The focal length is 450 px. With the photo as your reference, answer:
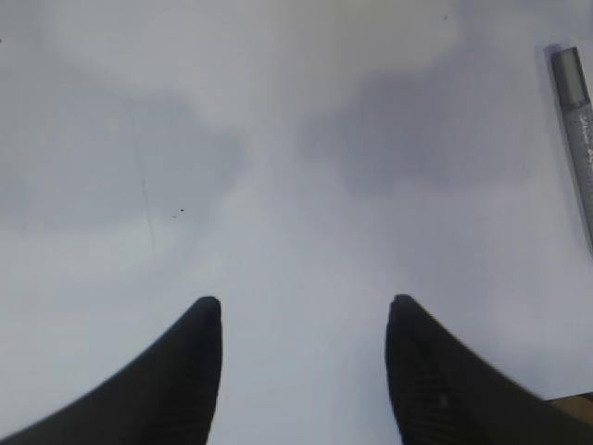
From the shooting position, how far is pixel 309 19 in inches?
9.14

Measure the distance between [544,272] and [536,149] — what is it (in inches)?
2.78

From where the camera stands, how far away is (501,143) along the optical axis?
0.25 meters

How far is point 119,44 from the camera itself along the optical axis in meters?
0.22

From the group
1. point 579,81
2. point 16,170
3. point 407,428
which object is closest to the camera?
point 407,428

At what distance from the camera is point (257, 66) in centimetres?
23.0

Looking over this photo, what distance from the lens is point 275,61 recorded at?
0.23 m

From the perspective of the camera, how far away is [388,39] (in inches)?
9.42

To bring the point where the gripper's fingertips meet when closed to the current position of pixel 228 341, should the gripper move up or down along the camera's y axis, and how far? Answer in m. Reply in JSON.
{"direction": "down", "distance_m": 0.035}

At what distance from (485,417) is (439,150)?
0.649 feet

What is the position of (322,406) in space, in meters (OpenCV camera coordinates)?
(0.014, 0.109, 0.251)

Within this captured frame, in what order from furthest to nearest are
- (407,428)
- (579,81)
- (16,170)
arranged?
1. (579,81)
2. (16,170)
3. (407,428)

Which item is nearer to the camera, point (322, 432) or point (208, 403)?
point (208, 403)

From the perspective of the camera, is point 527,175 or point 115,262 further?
point 527,175

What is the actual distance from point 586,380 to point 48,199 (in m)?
0.32

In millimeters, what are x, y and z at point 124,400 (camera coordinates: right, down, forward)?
(-27, 30, 73)

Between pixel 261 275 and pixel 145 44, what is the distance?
128 mm

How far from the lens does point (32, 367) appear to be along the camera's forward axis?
22.4 centimetres

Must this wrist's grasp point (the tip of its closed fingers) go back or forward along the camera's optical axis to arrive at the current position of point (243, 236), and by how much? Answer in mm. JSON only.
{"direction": "forward", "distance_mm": 116}

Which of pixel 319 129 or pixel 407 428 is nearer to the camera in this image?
pixel 407 428

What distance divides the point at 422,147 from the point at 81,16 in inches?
7.14

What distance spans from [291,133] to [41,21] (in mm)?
127

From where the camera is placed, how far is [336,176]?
0.24 m

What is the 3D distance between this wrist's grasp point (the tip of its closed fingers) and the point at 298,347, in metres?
0.13

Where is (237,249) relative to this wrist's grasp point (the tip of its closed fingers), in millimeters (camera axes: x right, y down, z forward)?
(-33, -13, 116)

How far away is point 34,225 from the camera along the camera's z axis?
0.722ft

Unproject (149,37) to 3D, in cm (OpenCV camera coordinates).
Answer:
(-7.1, -8.2, 22.1)
